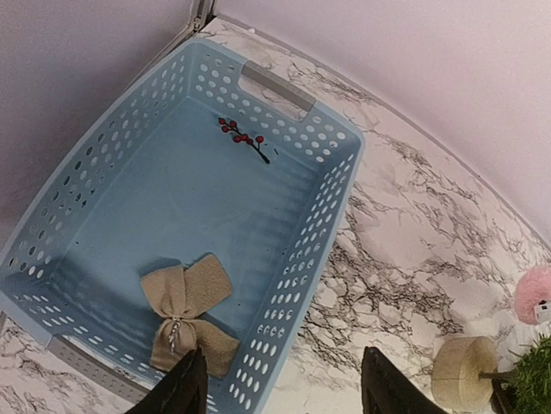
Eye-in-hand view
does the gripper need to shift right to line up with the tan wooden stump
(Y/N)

Y

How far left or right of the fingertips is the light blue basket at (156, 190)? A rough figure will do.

13 centimeters left

